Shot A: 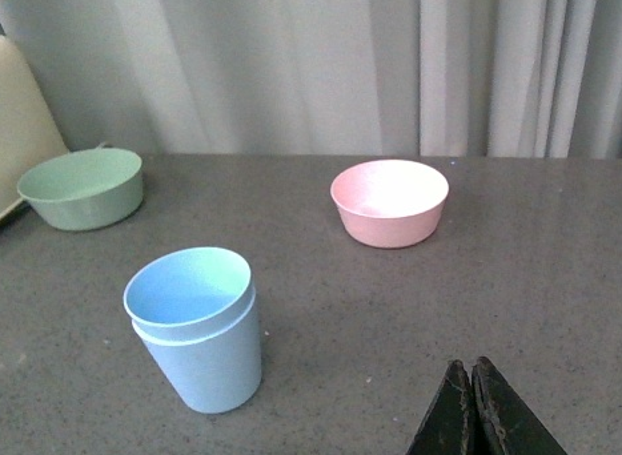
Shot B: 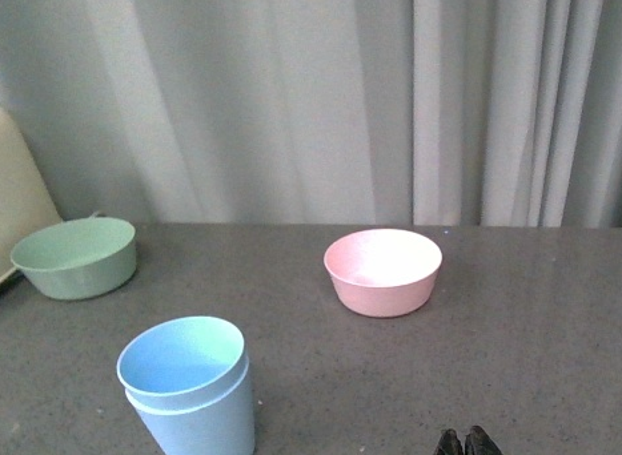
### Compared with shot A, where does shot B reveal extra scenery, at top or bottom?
Top.

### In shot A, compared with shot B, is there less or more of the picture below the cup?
More.

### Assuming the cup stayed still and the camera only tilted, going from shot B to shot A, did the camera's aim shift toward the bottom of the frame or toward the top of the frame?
Toward the bottom of the frame.

